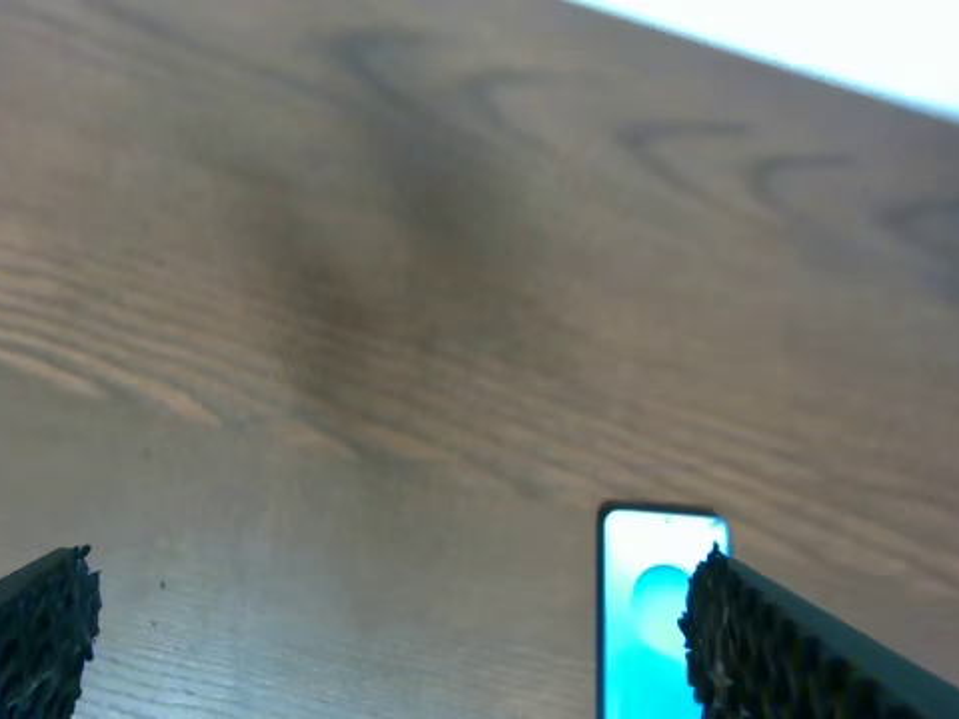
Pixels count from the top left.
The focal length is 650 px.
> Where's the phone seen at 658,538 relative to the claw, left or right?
right
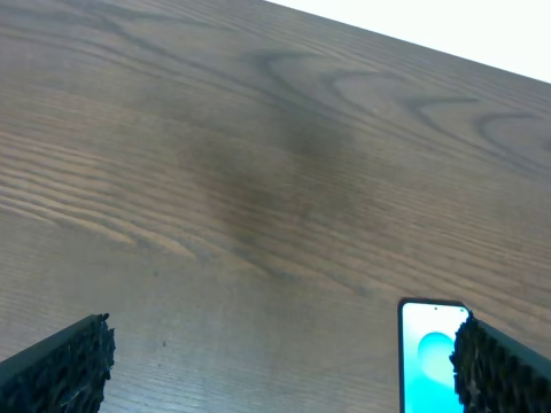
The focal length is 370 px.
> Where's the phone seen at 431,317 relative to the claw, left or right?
right
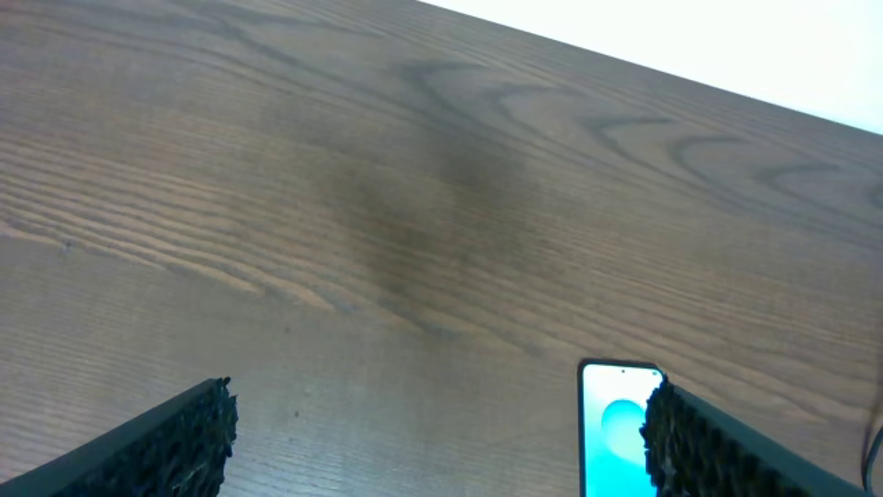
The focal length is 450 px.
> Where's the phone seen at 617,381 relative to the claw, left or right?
right
